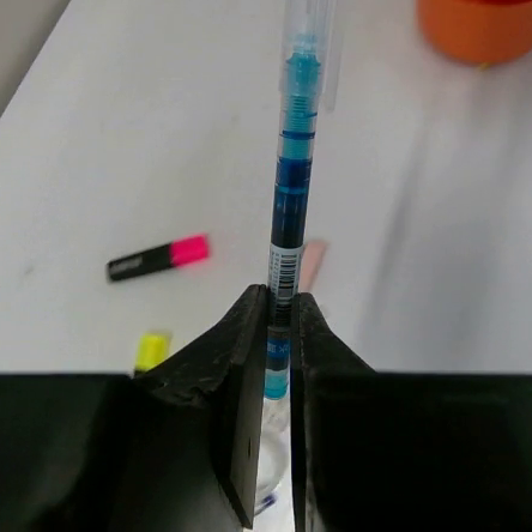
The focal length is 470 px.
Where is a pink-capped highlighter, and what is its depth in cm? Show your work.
Position in the image: (193, 249)
Edge pixels: (107, 274), (207, 245)
Span in the image = √((207 - 107)² + (274 - 245)²) = 104 px
True span ≈ 10.7 cm
Distance = focal length × true span / span in the image = 470 × 10.7 / 104 = 48.4 cm
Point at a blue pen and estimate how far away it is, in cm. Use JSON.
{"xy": [310, 59], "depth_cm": 11.3}
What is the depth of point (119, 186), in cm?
51.9
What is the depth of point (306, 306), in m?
0.126
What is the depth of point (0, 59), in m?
0.579
